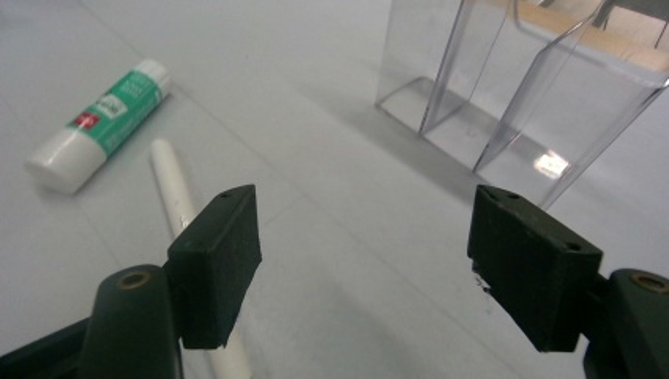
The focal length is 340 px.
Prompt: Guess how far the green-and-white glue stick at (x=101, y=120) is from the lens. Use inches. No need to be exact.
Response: 7 in.

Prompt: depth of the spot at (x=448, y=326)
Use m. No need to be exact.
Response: It's 0.15 m away.

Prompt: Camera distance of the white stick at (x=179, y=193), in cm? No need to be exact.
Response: I'd say 17 cm.

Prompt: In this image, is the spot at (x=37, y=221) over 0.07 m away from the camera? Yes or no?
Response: yes

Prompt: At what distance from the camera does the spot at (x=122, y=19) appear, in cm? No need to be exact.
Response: The camera is 30 cm from the spot at (x=122, y=19).

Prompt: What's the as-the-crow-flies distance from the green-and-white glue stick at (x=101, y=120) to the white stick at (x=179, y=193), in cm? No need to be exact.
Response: The distance is about 6 cm.

